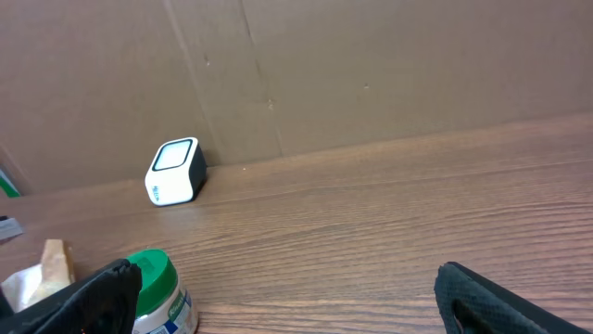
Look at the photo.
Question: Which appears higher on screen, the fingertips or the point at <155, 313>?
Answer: The fingertips.

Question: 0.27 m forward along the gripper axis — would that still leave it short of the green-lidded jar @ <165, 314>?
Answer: No.

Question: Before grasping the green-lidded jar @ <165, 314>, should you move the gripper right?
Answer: No.

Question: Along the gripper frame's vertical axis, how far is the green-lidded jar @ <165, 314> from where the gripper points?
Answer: Down: 0.158 m.

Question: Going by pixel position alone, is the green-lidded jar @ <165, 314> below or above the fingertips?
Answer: Below.

